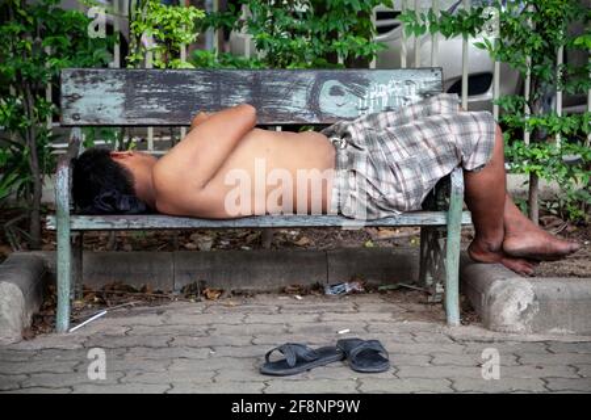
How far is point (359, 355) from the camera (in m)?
4.059
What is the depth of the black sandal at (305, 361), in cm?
402.3
